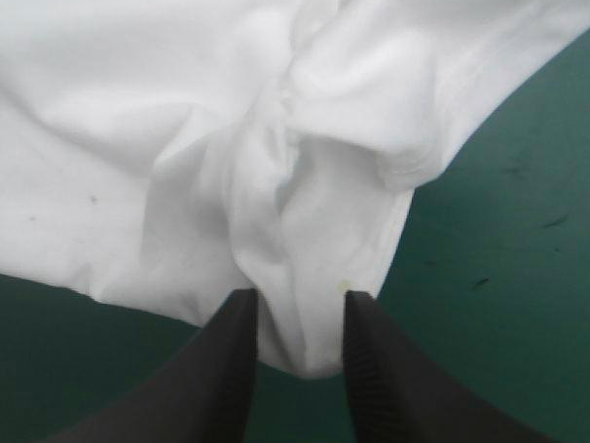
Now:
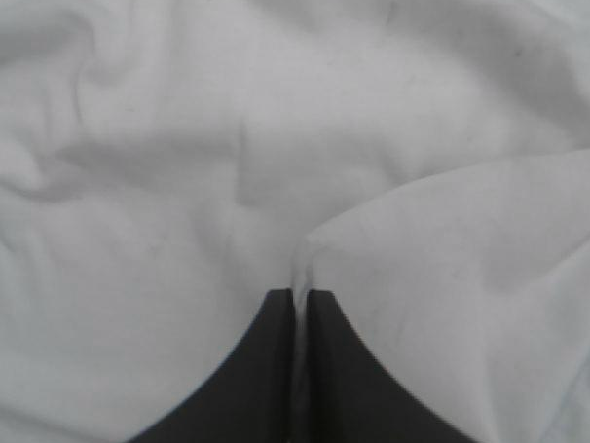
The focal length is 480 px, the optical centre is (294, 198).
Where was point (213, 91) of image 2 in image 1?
out of view
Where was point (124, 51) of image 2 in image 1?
out of view
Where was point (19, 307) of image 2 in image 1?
out of view
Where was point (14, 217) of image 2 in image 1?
out of view
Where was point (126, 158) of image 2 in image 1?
out of view
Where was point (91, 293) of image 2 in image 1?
out of view
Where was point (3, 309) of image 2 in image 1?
out of view
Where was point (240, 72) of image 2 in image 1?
out of view
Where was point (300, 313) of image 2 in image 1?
on the gripper
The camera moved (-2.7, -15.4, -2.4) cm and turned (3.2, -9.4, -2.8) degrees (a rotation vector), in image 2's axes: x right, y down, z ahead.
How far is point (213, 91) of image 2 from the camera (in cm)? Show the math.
In image 1: out of view, so can't triangulate
Depth by eye ≈ 19.4 cm
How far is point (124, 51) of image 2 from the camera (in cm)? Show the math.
In image 1: out of view, so can't triangulate
Depth by eye ≈ 20.5 cm
